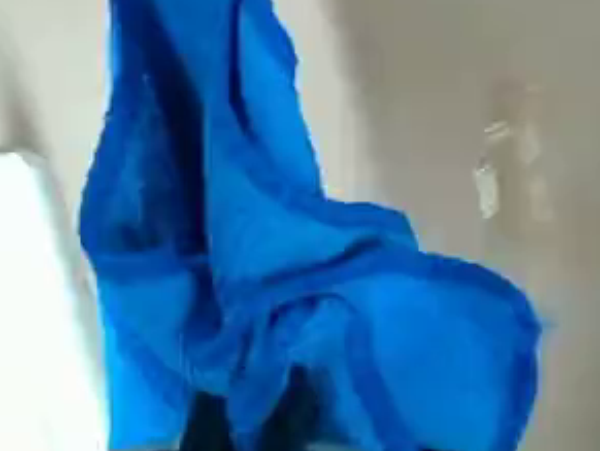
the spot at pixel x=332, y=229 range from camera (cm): 13.7
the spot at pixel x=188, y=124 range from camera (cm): 14.0
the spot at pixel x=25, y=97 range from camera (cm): 35.8
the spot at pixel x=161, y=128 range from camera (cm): 14.1
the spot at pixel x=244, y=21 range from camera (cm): 13.4
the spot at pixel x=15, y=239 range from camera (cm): 37.6
